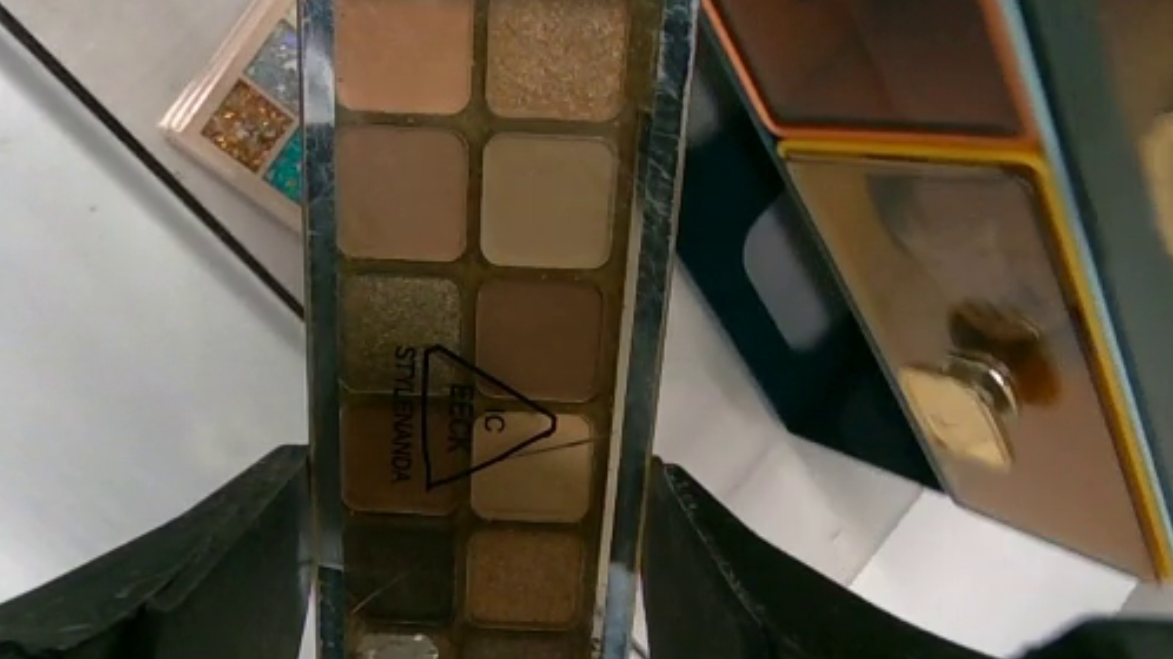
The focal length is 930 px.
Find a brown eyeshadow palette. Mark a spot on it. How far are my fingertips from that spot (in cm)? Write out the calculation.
Where the fingertips would meet: pixel (475, 479), depth ≈ 14.9 cm
Brown eyeshadow palette: pixel (495, 85), depth ≈ 12.0 cm
Ahead = object depth - fingertip depth = 12.0 - 14.9 = -2.9 cm
Right of the fingertips ≈ 0.4 cm
Down from the fingertips ≈ -5.4 cm
Distance = sqrt(ahead^2 + right^2 + down^2) = sqrt((-2.9)^2 + 0.4^2 + (-5.4)^2) = 6.1 cm
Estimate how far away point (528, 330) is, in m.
0.13
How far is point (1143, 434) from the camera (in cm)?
22.4
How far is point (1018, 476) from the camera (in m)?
0.27
